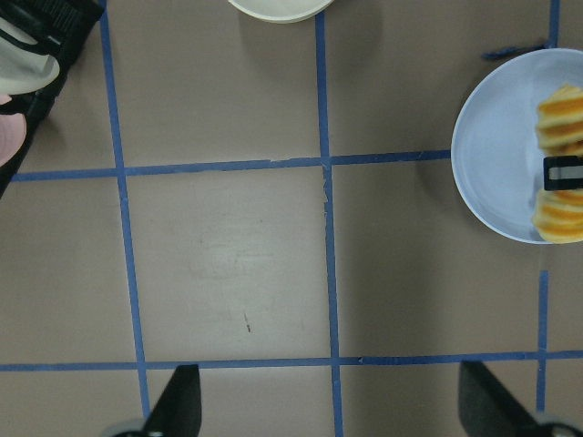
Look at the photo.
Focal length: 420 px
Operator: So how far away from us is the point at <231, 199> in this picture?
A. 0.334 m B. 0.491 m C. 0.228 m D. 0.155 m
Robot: B. 0.491 m
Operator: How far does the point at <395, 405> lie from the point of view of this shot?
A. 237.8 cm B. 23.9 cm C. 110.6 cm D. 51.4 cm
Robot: D. 51.4 cm
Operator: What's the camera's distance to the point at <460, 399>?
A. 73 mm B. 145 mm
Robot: B. 145 mm
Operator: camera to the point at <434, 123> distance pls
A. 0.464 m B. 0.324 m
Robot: A. 0.464 m
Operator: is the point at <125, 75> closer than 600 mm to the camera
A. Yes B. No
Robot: A. Yes
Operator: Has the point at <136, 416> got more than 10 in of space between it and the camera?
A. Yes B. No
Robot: A. Yes
